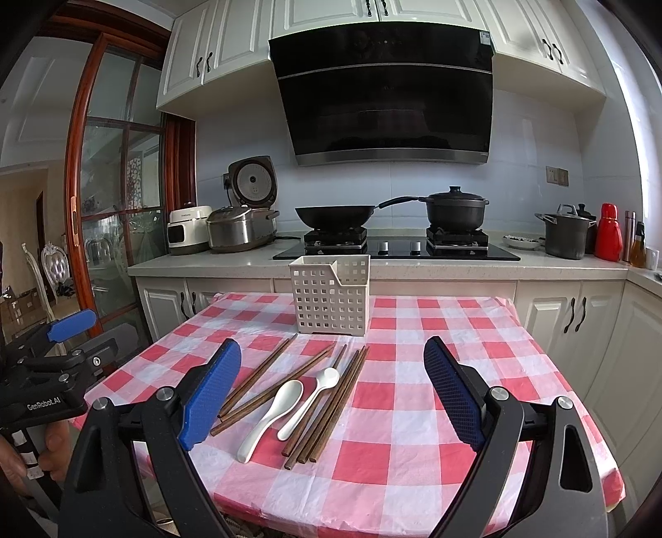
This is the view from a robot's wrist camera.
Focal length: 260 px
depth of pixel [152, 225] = 1359 millimeters
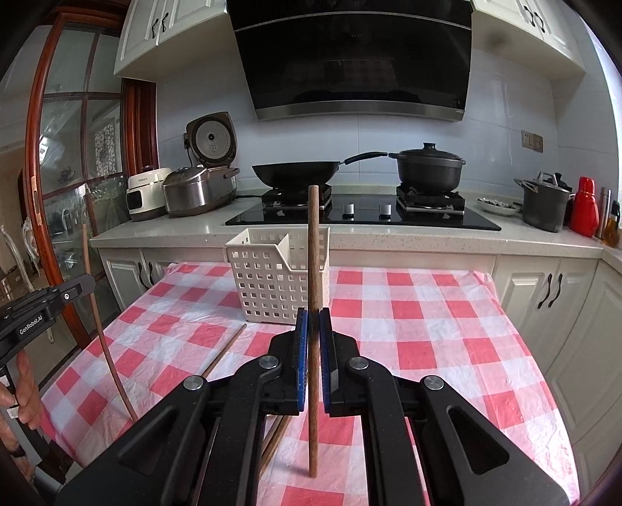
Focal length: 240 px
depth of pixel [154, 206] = 895 millimeters
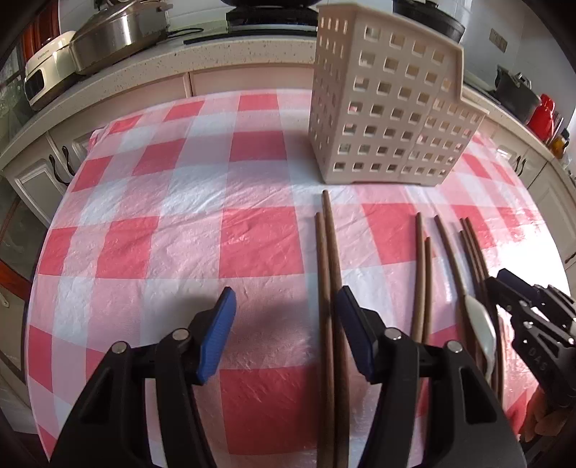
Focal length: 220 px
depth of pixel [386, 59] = 91 millimeters
